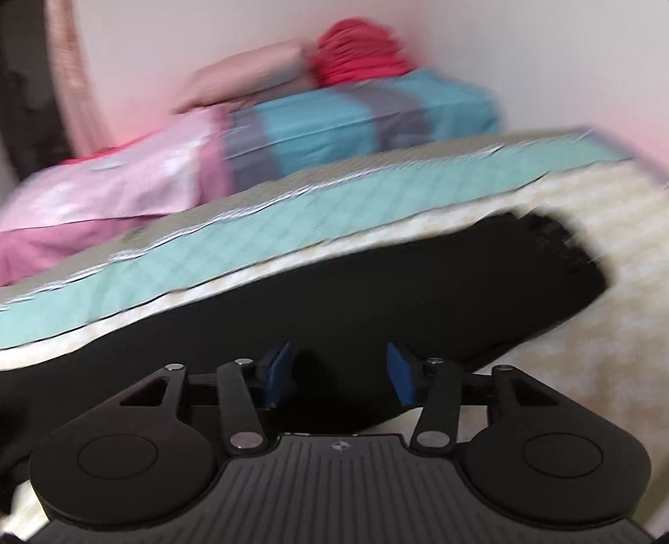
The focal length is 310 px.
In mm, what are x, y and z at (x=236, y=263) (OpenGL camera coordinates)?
(-79, 7, -247)

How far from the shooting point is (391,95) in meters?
0.760

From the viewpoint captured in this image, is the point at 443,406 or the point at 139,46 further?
the point at 139,46

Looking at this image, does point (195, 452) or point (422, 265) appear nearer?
point (195, 452)

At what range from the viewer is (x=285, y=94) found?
91.1 centimetres

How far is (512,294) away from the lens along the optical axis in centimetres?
17.2

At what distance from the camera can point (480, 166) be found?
29.2 cm

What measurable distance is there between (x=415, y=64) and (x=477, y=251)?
3.908 ft

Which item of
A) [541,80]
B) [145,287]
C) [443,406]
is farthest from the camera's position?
[541,80]

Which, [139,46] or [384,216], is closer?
[384,216]

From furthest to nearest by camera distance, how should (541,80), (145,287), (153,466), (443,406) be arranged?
(541,80) > (145,287) > (443,406) > (153,466)

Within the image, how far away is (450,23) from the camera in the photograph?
2.544ft

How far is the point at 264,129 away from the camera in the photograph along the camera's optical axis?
68.3 centimetres

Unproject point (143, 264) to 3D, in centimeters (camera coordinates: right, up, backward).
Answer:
(-19.0, 0.7, -27.4)

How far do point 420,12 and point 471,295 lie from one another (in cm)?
126.7

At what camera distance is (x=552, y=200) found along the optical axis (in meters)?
0.232

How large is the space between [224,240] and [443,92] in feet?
2.585

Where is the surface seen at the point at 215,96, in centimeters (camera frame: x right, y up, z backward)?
(-38.0, 55.5, -84.2)

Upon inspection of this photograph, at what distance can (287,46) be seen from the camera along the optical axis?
0.786 m

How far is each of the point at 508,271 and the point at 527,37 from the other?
2.580 ft

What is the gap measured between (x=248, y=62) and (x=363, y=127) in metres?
0.473

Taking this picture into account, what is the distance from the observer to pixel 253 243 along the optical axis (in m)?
0.261

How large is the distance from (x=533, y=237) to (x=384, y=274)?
0.120 m
